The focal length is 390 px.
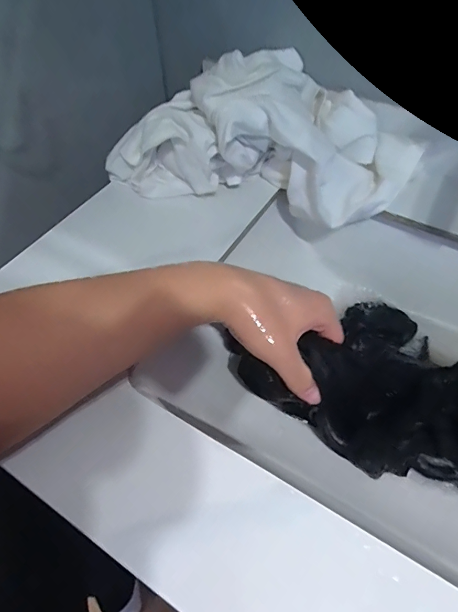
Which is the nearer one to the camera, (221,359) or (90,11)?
(221,359)

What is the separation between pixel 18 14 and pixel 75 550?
823mm

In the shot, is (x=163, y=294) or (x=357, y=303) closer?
(x=163, y=294)

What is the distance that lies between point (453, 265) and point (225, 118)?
1.040 feet

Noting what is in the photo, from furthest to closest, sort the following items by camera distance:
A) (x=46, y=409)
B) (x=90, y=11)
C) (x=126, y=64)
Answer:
(x=126, y=64) → (x=90, y=11) → (x=46, y=409)

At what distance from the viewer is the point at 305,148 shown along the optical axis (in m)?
0.382

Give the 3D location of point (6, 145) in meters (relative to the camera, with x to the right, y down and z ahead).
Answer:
(-0.250, -0.180, 0.442)

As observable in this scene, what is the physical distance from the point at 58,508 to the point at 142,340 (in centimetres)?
12.0

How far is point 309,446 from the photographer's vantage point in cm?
38.4

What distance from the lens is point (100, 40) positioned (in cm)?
49.5

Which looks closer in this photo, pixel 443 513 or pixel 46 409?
pixel 46 409

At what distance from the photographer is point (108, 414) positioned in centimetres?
29.1

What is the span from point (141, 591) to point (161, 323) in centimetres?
80.3

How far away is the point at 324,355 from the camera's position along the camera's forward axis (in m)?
0.326

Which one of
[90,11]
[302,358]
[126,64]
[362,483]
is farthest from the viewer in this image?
[126,64]

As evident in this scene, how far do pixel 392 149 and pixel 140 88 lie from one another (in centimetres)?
35.3

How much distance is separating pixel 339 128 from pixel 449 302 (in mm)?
248

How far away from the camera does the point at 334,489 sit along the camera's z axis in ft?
1.175

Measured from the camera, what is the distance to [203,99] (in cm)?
38.0

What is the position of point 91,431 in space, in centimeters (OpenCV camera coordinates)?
(-9.9, 9.1, 28.4)

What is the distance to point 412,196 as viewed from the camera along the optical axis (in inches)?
17.15

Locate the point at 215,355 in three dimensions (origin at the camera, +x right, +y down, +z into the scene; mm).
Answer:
(-13, 50, 395)

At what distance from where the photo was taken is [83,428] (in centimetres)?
28.6
